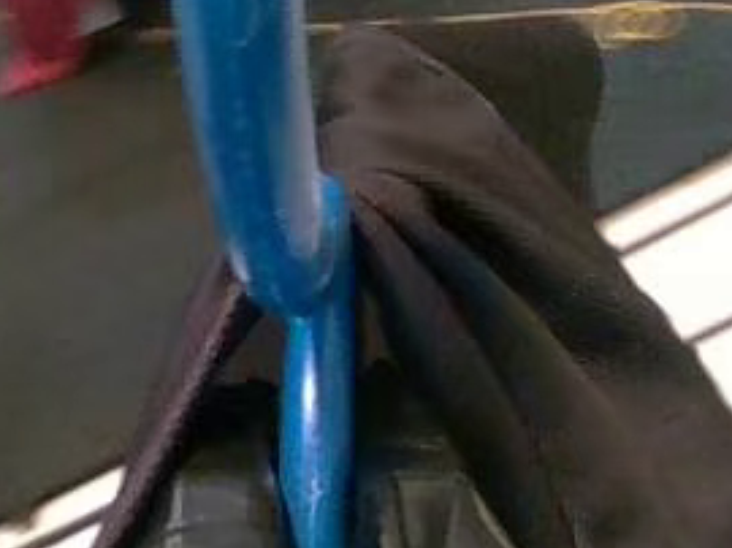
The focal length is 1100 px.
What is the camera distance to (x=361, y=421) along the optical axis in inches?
3.26

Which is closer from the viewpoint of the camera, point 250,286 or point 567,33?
point 250,286

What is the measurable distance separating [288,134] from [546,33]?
0.152 m

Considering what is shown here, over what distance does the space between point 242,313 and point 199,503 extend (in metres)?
0.015

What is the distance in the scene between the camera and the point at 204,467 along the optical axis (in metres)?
0.076

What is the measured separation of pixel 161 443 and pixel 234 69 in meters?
0.030

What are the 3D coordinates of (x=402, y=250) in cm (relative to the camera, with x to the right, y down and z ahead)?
(0.3, -0.2, 10.0)

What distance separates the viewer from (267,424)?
3.21 inches

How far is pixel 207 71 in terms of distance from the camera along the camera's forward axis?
0.062m

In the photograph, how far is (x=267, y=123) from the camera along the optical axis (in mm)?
64

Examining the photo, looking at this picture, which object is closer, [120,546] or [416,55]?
[120,546]

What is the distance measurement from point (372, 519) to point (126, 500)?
0.68 inches

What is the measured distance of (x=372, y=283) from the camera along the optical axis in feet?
0.316

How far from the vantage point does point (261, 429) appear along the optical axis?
0.266 feet

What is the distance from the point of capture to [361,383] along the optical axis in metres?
0.087

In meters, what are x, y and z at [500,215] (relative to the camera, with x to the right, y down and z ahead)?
(0.015, -0.007, 0.134)
